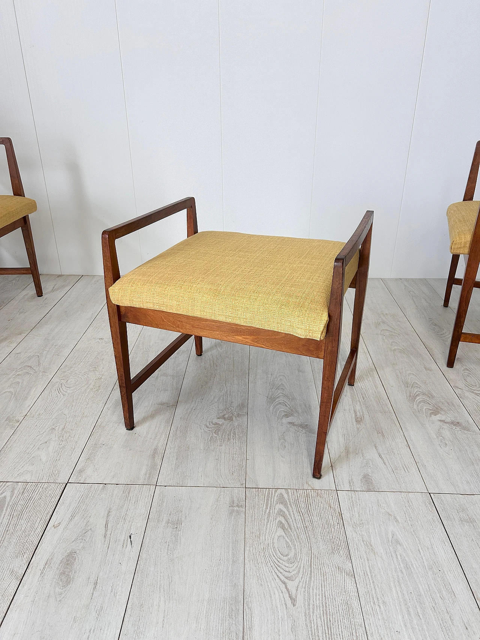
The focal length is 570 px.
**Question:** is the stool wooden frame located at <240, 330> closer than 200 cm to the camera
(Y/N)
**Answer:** Y

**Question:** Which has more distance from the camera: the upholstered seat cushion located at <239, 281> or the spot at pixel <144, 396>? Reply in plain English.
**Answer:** The spot at pixel <144, 396>.

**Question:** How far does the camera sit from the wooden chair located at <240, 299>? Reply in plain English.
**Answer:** Close to 120 cm.

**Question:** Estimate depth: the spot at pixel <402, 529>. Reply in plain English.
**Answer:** 121 cm from the camera.

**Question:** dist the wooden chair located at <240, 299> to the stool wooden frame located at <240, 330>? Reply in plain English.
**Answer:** Approximately 8 cm.

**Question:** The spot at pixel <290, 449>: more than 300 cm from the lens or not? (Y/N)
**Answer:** N

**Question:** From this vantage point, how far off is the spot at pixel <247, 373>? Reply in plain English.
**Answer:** Around 175 cm.

